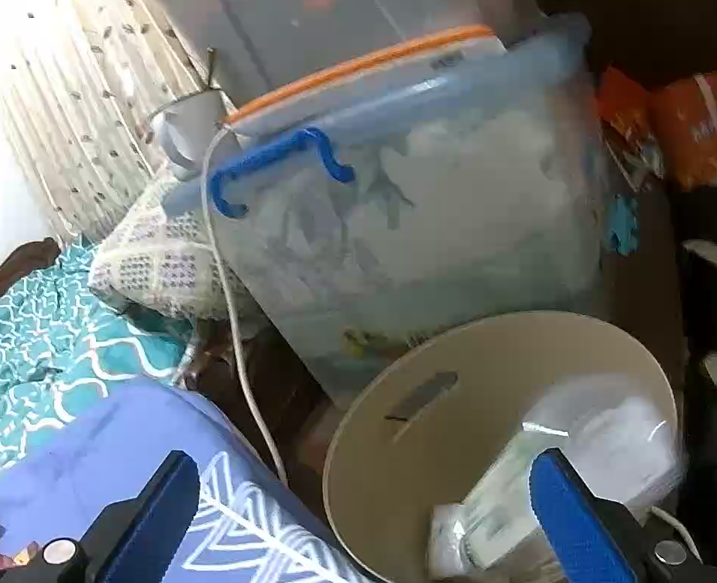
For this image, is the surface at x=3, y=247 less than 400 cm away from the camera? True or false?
True
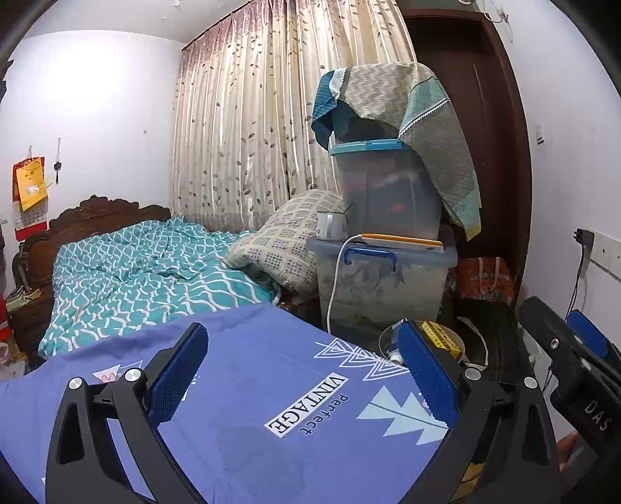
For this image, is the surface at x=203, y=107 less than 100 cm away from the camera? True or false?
False
